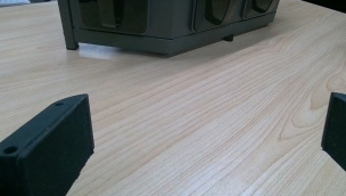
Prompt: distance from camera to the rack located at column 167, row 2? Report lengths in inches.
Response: 10.5 inches.

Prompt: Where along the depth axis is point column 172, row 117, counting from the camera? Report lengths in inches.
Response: 8.8 inches.

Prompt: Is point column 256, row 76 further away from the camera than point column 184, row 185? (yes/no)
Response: Yes.

